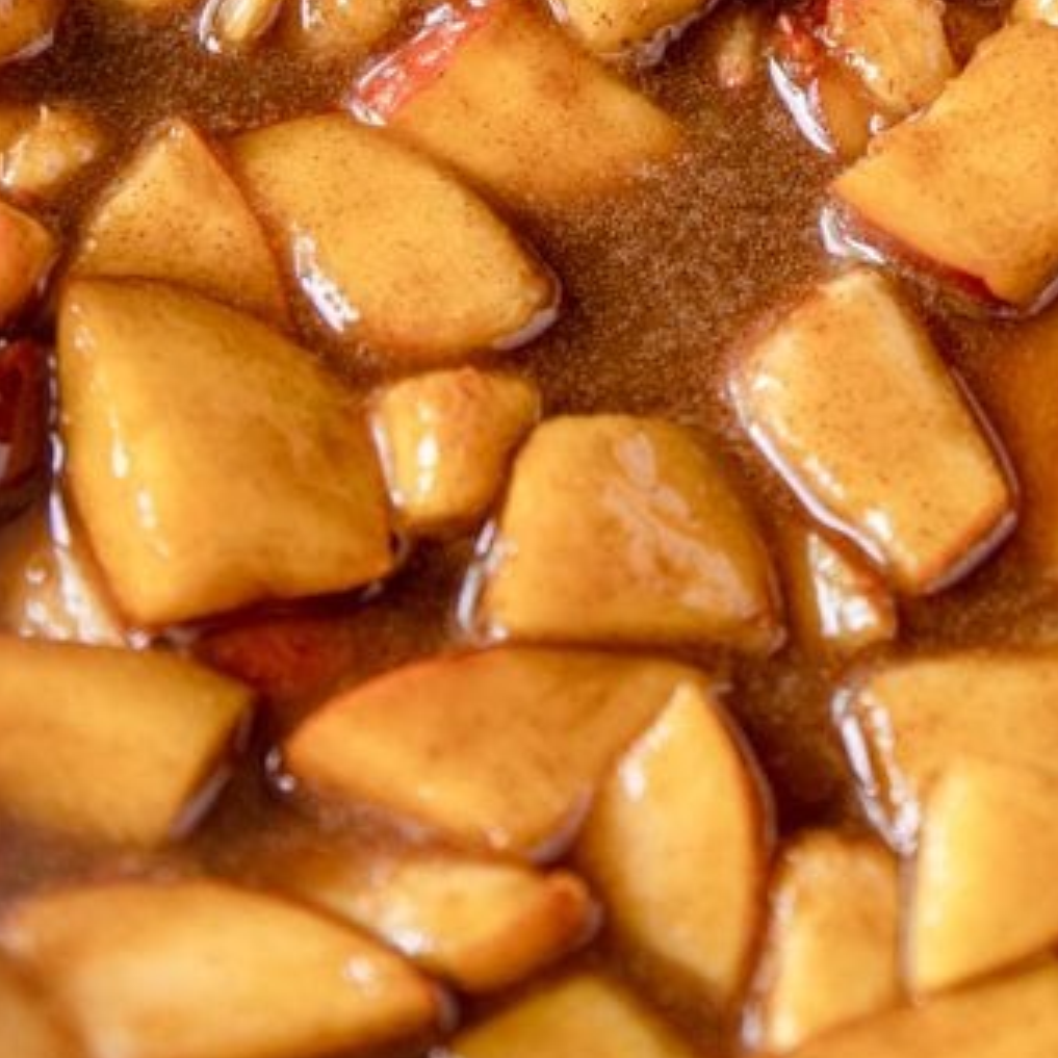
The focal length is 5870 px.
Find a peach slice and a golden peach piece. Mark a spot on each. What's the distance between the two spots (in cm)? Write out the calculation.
Peach slice: pixel (482, 741), depth ≈ 48.1 cm
Golden peach piece: pixel (207, 978), depth ≈ 46.8 cm
Offset across the image ≈ 2.7 cm
Depth offset = 48.1 - 46.8 = 1.3 cm
Straight-line distance = √(offset across the image² + depth offset²) = √(2.7² + 1.3²) = 3.0 cm
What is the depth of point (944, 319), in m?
0.512
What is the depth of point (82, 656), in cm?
48.3
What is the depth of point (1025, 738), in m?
0.485
